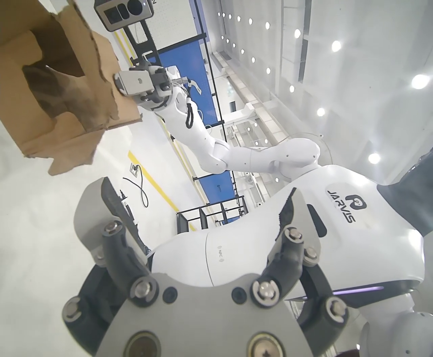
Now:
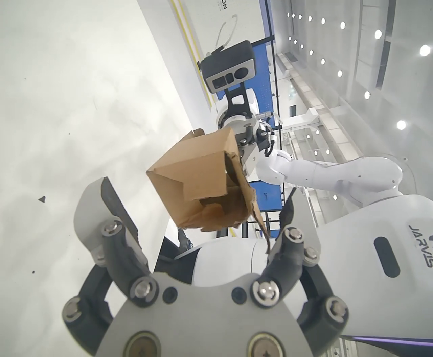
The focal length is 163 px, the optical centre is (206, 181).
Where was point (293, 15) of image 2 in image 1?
[223, 15]
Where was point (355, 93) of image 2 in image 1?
[282, 88]
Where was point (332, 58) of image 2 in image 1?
[260, 56]
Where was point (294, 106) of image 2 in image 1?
[233, 103]
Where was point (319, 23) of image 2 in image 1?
[247, 23]
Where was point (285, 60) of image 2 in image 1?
[220, 58]
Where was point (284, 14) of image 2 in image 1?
[215, 13]
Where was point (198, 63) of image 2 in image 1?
[131, 58]
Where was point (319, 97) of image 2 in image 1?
[253, 92]
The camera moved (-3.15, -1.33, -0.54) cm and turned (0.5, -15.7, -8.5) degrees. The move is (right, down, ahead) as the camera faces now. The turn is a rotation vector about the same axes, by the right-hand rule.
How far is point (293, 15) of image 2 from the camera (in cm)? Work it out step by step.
In image 1: (223, 15)
Lens distortion: too large to triangulate
Depth by eye ≈ 464.9 cm
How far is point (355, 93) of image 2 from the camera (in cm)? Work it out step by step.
In image 1: (282, 88)
Lens distortion: too large to triangulate
Depth by eye ≈ 408.4 cm
